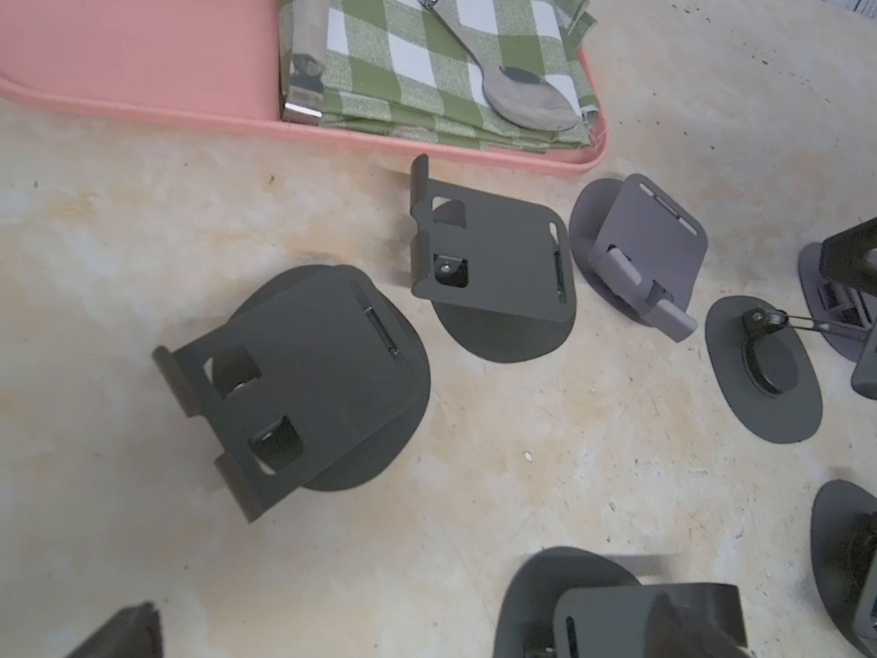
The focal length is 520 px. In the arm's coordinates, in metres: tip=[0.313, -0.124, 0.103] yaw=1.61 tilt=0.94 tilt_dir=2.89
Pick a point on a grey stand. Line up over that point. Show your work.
Grey stand: at (488, 250)
Going straight down, the gripper lands at: (293, 601)
Offset right in the image: about 0.073 m
Offset up in the image: about 0.129 m
Image right, in the arm's axes = (cos(yaw), sin(yaw)) = (cos(1.61), sin(1.61)) = (-0.039, 0.999)
Image up, in the arm's axes = (-sin(yaw), cos(yaw)) = (-0.999, -0.039)
Move = offset right * image right + offset up * image up = 0.073 * (-0.039, 0.999) + 0.129 * (-0.999, -0.039) = (-0.132, 0.068) m
Goal = tip + move = (0.313, -0.124) + (-0.132, 0.068) = (0.181, -0.056) m
Distance to move = sqrt((-0.132)^2 + 0.068^2) = 0.148 m
Lined up already (within 0.02 m)? 0.148 >= 0.02, so no
